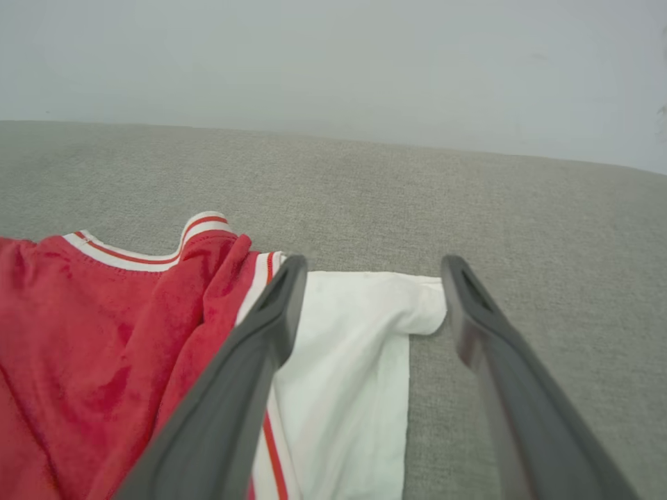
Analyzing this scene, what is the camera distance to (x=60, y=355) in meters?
0.19

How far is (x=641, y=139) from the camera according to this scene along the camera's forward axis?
1.476ft

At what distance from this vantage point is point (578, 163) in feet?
1.17

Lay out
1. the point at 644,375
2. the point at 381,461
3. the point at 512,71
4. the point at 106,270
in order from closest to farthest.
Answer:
the point at 381,461 → the point at 644,375 → the point at 106,270 → the point at 512,71

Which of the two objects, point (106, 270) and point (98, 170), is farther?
point (98, 170)

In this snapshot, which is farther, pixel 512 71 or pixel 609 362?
pixel 512 71

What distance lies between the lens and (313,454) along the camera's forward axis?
152 mm

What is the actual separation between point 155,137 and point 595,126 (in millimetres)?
602

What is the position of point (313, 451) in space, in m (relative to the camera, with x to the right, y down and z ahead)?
(-0.009, 0.090, 0.153)

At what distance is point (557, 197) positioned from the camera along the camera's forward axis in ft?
0.94

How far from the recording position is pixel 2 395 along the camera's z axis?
16.7cm

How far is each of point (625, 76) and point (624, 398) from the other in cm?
47.2

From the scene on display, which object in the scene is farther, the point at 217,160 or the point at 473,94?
the point at 473,94

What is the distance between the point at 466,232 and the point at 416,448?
15.7cm

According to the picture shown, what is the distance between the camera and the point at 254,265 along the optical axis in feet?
0.71

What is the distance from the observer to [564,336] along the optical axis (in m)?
0.18

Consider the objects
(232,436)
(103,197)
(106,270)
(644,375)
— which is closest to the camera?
(232,436)

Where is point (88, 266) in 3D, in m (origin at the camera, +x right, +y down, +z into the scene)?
(-0.160, 0.011, 0.235)

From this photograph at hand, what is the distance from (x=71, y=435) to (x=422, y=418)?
16.0 centimetres

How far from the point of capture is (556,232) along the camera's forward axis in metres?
0.25

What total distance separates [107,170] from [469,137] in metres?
0.48

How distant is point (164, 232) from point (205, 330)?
0.12 meters

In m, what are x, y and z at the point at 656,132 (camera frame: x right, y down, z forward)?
(0.476, -0.175, 0.438)
